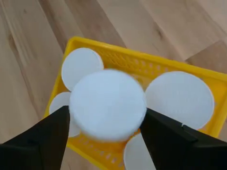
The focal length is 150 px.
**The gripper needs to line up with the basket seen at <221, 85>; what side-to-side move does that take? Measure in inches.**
right by 3.3

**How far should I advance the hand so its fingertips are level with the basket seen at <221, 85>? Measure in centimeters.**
0.7

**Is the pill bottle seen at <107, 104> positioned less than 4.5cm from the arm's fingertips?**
yep

